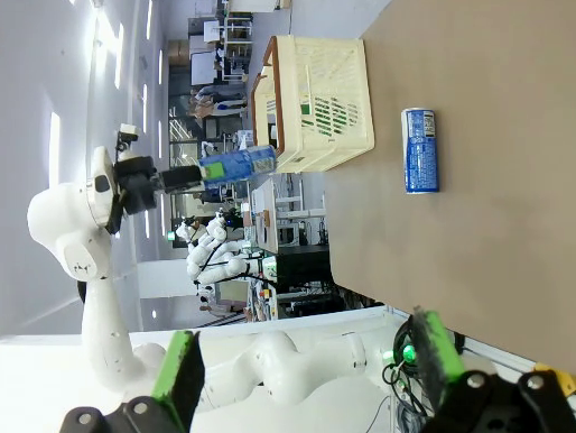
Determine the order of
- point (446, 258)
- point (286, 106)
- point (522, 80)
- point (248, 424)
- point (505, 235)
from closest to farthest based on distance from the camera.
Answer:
1. point (522, 80)
2. point (505, 235)
3. point (446, 258)
4. point (286, 106)
5. point (248, 424)

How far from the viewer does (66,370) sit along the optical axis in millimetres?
1634

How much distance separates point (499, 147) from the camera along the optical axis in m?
0.460

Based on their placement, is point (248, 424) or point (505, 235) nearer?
point (505, 235)

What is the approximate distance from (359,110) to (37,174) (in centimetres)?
285.9

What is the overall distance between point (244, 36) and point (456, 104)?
550.1 centimetres

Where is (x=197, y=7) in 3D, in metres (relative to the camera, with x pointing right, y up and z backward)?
(-1.346, 3.030, -5.241)

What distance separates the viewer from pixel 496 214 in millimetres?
476

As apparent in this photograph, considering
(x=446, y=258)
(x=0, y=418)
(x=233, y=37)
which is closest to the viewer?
(x=446, y=258)

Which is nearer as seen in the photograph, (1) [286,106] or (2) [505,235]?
(2) [505,235]

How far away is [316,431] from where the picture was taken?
1.263 m

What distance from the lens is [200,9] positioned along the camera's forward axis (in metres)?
5.245

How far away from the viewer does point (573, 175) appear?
1.132 ft

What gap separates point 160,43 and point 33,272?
386.7 cm

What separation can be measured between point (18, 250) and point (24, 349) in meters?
1.083

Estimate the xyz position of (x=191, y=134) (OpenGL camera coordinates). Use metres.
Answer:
(-1.350, 1.136, -5.412)

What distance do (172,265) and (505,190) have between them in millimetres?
4691

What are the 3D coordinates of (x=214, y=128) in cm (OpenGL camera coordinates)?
(-102.9, 122.1, -547.4)

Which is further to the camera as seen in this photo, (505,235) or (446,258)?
(446,258)

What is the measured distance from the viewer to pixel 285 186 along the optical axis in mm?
5381

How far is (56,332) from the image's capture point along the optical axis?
281.6 centimetres

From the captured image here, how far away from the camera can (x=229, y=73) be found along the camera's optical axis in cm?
540.5

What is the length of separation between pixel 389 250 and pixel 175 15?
5650 millimetres
